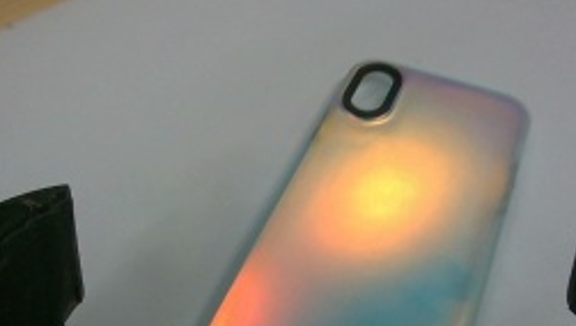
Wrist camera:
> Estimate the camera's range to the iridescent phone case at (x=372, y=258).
Approximately 16.9cm.
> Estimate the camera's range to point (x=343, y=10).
Approximately 24.4cm.
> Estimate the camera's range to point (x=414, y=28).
Approximately 23.6cm.
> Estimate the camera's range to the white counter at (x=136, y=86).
Approximately 21.6cm.
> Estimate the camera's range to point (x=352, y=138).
Approximately 19.8cm.
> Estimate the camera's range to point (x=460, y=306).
Approximately 15.9cm.
